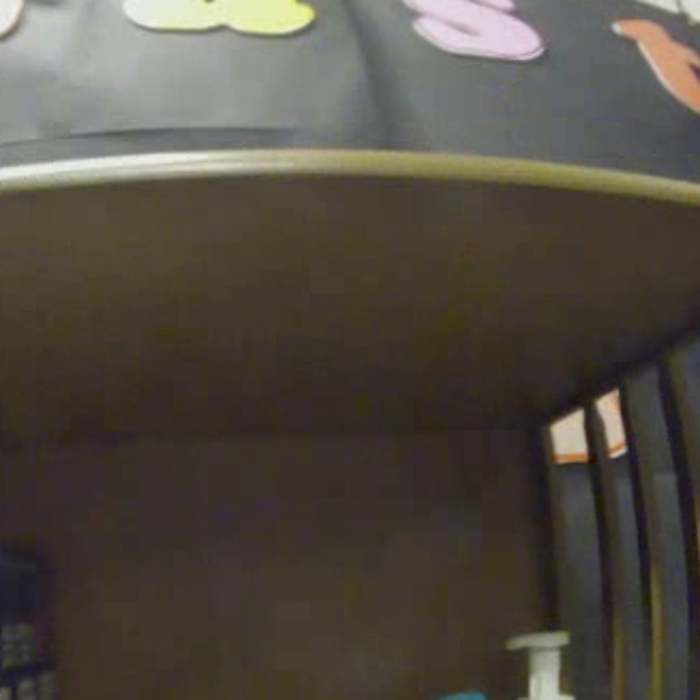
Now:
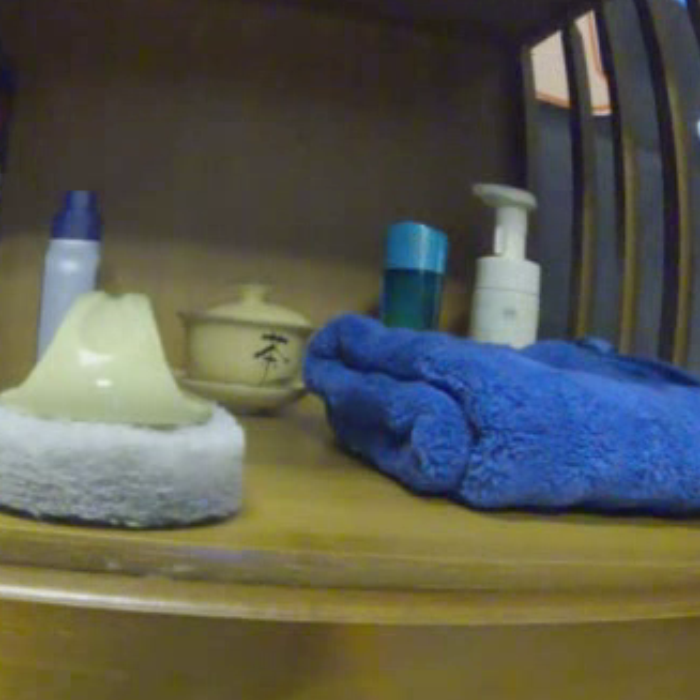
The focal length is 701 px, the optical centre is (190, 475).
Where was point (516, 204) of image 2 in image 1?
[551, 648]
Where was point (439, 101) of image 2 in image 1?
[466, 501]
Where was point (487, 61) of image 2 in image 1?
[509, 445]
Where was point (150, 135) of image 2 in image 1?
[190, 612]
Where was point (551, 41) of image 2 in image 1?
[573, 414]
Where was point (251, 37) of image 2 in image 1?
[271, 484]
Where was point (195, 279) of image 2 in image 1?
out of view
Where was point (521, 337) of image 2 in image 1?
out of view
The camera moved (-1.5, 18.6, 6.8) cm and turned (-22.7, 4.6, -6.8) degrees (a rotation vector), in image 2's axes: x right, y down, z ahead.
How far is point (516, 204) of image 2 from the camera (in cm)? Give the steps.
In image 1: (551, 648)
Lens distortion: too large to triangulate
Depth ≈ 39.3 cm
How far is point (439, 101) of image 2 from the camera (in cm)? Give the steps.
In image 1: (466, 501)
Lens distortion: too large to triangulate
Depth ≈ 44.4 cm
